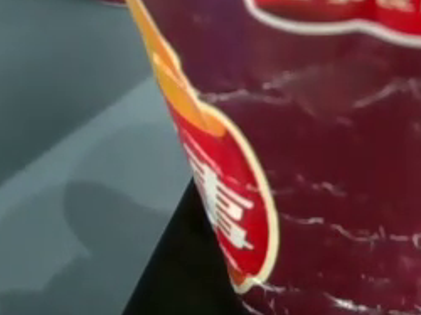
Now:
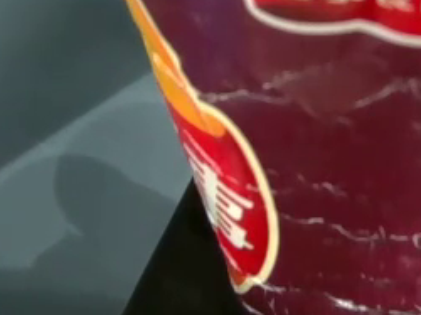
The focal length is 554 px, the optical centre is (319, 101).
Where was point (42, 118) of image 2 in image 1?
[47, 139]
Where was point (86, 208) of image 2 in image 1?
[93, 226]
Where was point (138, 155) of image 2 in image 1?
[142, 172]
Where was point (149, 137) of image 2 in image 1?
[151, 154]
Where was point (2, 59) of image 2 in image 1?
[4, 82]
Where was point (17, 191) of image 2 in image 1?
[26, 212]
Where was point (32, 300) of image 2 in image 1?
out of view
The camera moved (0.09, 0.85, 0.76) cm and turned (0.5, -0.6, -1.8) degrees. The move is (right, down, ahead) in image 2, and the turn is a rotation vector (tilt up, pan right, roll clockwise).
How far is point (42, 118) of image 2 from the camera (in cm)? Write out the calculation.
In image 1: (47, 139)
Lens distortion: small
With the camera's turn undone = (47, 139) rotated by (-0.5, 0.6, 1.8) degrees = (53, 135)
Disparity in y = 135 - 118 = 17 px
Pixels from centre = 135 - 101 = 34 px
Depth = (focal length * move down - pixels from centre * move ahead) / disparity = (554 * 0.85 - 34 * 0.76) / 17 = (470.9 - 25.84) / 17 = 445.06 / 17 = 26.2 cm
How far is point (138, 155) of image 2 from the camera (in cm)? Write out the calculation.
In image 1: (142, 172)
Lens distortion: small
With the camera's turn undone = (142, 172) rotated by (-0.5, 0.6, 1.8) degrees = (146, 171)
Disparity in y = 171 - 155 = 16 px
Pixels from centre = 171 - 101 = 70 px
Depth = (focal length * move down - pixels from centre * move ahead) / disparity = (554 * 0.85 - 70 * 0.76) / 16 = (470.9 - 53.2) / 16 = 417.7 / 16 = 26.1 cm
